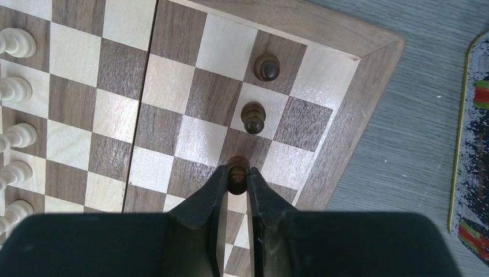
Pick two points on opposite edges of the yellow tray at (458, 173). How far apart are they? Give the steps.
True size ≈ 15.4 cm
Opposite edges: (468, 48), (468, 249)
Size in pixels = 249 - 48 = 201 px
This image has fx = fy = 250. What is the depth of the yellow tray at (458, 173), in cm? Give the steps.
Depth = focal length * true size / size in pixels = 250 * 15.4 / 201 = 19.2 cm
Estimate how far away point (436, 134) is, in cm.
18.6
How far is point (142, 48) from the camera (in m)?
0.146
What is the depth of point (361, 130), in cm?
16.1
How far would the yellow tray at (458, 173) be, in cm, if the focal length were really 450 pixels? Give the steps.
Depth = focal length * true size / size in pixels = 450 * 15.4 / 201 = 34.5 cm
